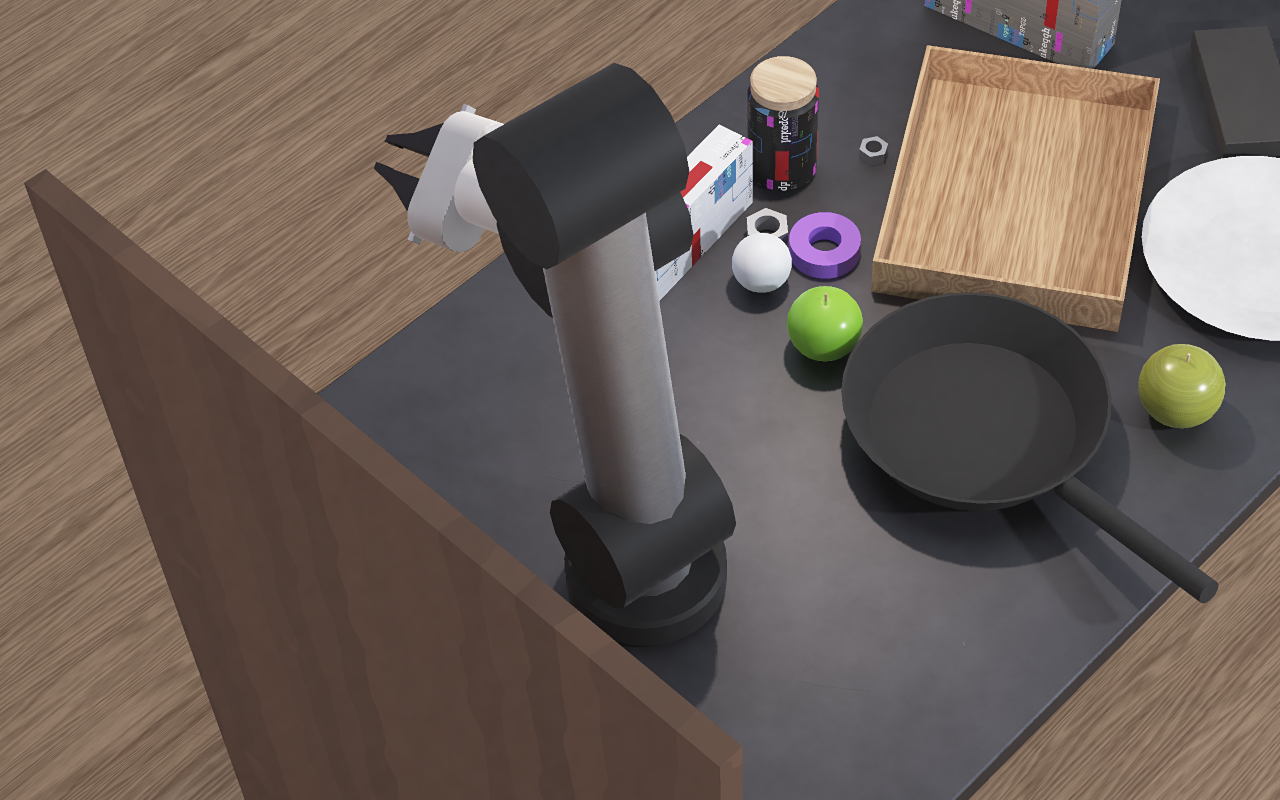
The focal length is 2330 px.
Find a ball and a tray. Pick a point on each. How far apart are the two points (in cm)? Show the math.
Ball: at (761, 262), depth ≈ 218.1 cm
Tray: at (1018, 185), depth ≈ 229.2 cm
Gap across the image ≈ 27.2 cm
Depth gap = 229.2 − 218.1 = 11.1 cm
Straight-line distance = √(gap across the image² + depth gap²) = √(27.2² + 11.1²) = 29.4 cm
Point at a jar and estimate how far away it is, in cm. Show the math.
Location: (783, 123)
Opposite edges: (783, 56), (783, 190)
Size in the image = 190 − 56 = 134 px
Actual size ≈ 13.5 cm
Depth = focal length × actual size ÷ size in the image = 2330 × 13.5 ÷ 134 = 234.7 cm
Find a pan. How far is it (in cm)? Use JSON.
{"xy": [991, 413], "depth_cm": 211.9}
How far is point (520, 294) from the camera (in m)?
2.234
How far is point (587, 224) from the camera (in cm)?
163.3
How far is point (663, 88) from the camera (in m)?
3.413
